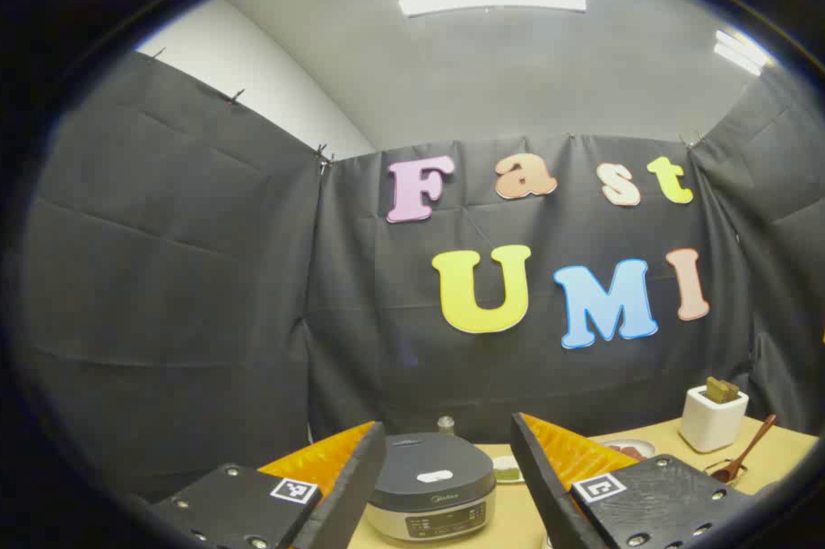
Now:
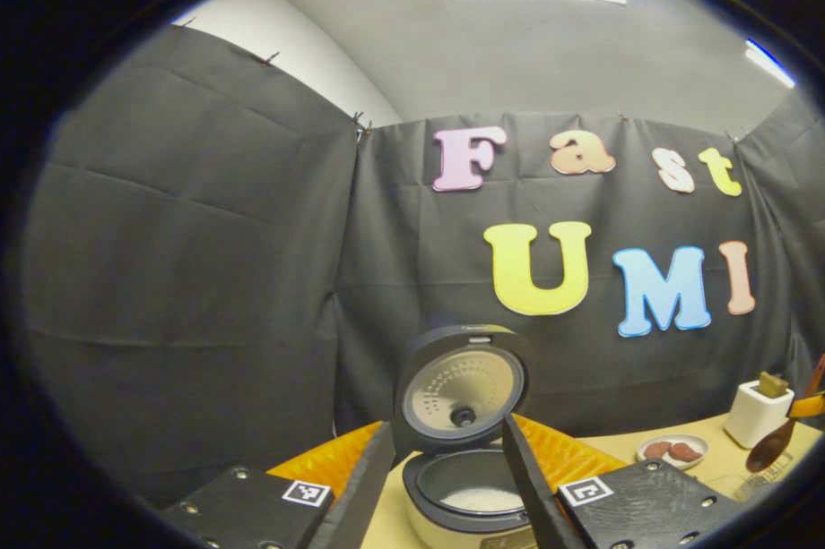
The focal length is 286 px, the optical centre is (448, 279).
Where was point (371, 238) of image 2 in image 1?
[333, 268]
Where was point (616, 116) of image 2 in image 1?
[563, 135]
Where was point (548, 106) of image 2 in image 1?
[505, 126]
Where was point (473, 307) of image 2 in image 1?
[424, 328]
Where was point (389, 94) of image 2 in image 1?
[356, 120]
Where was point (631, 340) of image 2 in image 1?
[575, 351]
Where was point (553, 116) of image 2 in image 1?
[501, 141]
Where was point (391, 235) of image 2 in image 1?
[351, 265]
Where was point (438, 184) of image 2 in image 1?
[391, 216]
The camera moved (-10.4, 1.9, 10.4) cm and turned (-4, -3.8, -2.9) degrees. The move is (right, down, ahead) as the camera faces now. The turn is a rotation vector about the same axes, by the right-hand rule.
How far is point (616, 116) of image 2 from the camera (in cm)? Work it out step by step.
Same point in image 1: (563, 135)
Lens distortion: too large to triangulate
Estimated depth ≈ 94.9 cm
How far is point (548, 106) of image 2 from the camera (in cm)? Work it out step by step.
Same point in image 1: (505, 126)
Lens distortion: too large to triangulate
Estimated depth ≈ 227.2 cm
